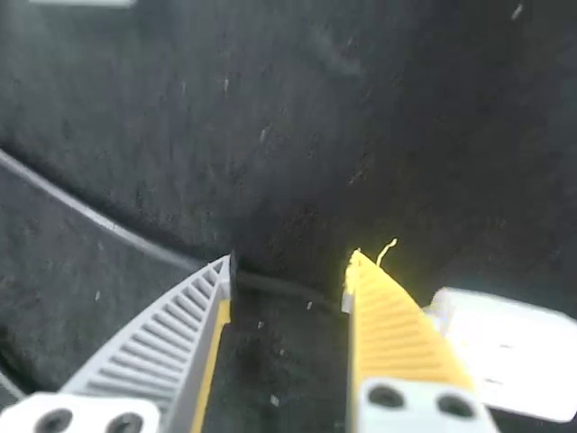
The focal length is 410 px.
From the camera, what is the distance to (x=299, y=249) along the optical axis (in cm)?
13.0

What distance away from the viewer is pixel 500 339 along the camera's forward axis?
0.120 m

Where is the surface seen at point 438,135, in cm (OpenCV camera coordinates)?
(5.0, -2.3, 12.9)

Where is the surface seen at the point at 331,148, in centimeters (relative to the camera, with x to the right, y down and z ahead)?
(1.7, -1.9, 12.6)

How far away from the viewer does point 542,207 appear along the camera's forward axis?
0.447 feet

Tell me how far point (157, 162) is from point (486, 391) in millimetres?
119

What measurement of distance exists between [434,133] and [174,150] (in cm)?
8.0

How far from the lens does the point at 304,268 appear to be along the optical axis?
5.18 inches

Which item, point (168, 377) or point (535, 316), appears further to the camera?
point (535, 316)

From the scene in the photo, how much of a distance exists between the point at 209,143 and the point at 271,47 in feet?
0.109

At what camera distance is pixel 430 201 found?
0.132m

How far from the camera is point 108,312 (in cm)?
12.7

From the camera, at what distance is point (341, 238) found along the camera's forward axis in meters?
0.131

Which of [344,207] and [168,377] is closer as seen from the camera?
[168,377]

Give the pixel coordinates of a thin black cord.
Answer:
(279,287)

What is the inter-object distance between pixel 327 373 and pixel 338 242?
0.150 ft

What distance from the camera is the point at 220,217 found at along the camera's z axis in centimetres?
12.6
